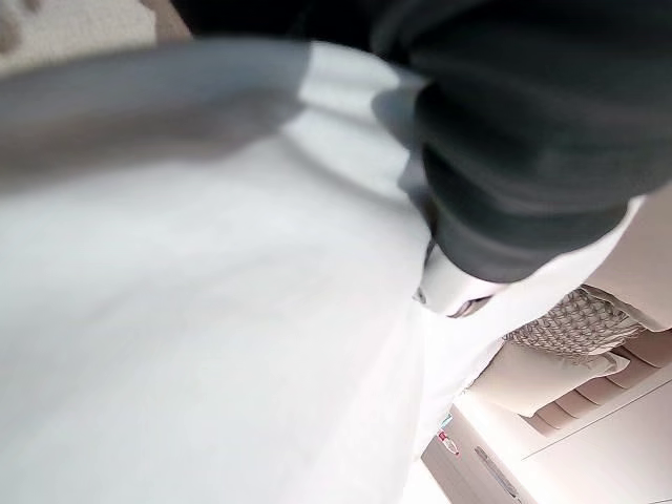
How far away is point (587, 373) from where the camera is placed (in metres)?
1.106

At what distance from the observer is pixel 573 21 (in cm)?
9.4

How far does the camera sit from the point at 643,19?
8.6 cm

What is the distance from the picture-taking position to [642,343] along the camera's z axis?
102.5 centimetres

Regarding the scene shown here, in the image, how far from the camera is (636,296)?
0.874 meters

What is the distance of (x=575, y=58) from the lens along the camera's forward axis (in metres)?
0.099

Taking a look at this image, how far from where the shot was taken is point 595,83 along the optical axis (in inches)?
4.03
